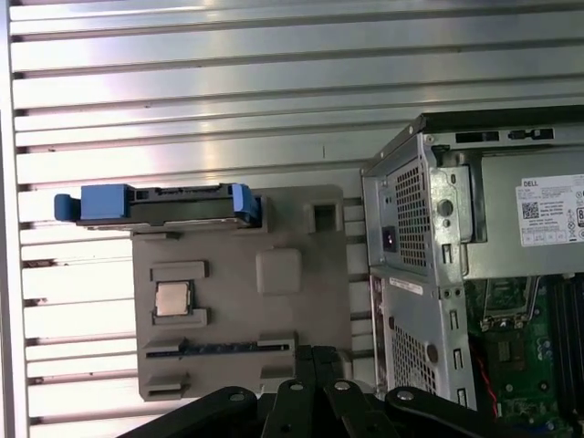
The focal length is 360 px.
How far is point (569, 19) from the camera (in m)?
0.396
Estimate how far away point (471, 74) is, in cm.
39.0
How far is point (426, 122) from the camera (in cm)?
20.9
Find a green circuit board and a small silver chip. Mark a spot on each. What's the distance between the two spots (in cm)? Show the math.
Green circuit board: at (517, 360), depth ≈ 36.0 cm
Small silver chip: at (173, 296), depth ≈ 35.7 cm
Offset across the image ≈ 35.0 cm
Depth offset = 36.0 − 35.7 = 0.3 cm
Straight-line distance = √(offset across the image² + depth offset²) = √(35.0² + 0.3²) = 35.0 cm
